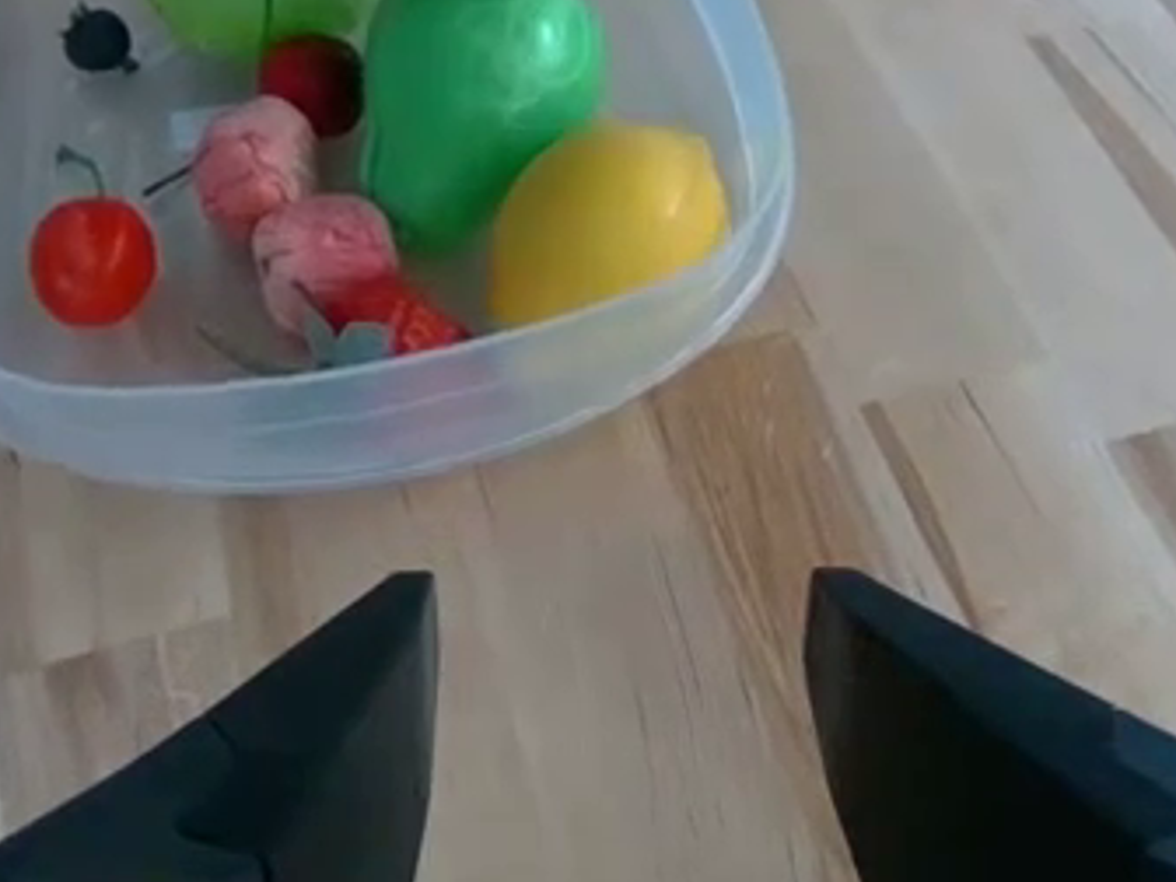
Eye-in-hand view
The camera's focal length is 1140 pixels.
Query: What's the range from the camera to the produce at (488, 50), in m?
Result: 0.224
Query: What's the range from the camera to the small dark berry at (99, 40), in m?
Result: 0.264
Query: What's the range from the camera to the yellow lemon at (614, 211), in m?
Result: 0.212
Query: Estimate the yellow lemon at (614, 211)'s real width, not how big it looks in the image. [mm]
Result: 45
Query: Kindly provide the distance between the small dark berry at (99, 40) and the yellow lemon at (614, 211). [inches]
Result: 5.4
